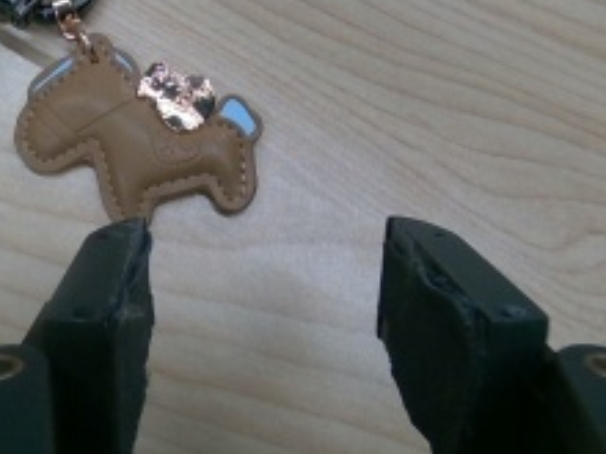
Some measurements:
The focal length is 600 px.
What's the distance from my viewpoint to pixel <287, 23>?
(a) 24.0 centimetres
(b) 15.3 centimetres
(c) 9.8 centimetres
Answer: (b)
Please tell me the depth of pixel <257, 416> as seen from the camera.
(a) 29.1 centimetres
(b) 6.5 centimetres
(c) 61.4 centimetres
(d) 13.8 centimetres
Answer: (d)
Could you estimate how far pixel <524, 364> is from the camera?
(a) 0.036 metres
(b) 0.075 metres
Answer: (b)
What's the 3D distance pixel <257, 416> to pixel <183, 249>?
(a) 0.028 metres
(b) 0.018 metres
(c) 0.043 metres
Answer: (c)
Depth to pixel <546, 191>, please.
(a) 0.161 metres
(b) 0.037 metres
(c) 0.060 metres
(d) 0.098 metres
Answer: (a)
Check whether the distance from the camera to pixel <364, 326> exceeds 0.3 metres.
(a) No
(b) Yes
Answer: (a)
